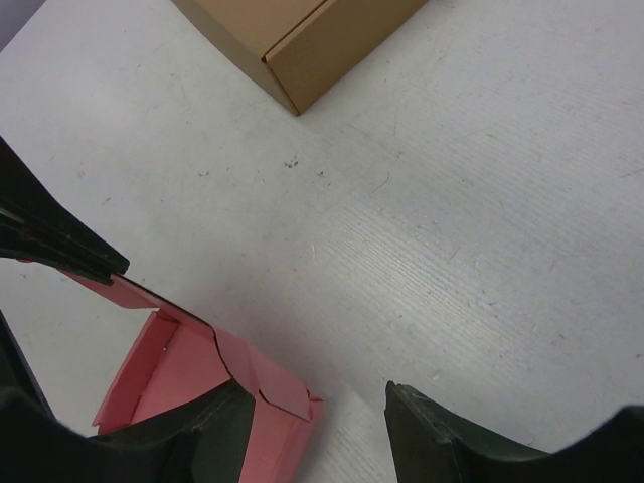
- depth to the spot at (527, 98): 23.9 cm
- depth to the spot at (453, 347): 21.6 cm
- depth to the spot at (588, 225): 21.0 cm
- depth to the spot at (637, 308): 19.4 cm
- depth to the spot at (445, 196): 23.9 cm
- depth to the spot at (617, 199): 20.9 cm
